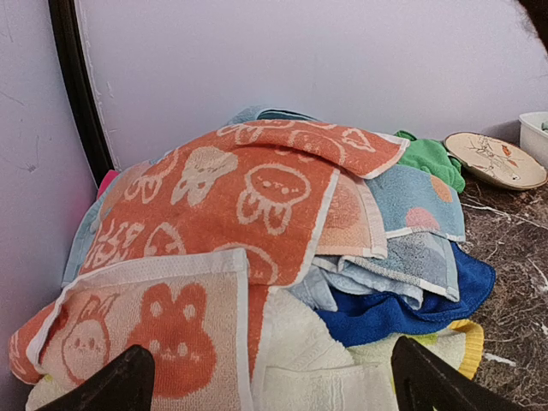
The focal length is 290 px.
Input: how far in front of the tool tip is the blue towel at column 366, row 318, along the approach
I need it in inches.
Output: approx. 2.7 in
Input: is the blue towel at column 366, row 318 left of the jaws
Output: nope
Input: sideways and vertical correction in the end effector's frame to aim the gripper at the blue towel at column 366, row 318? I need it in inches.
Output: 2.5 in right; 2.1 in down
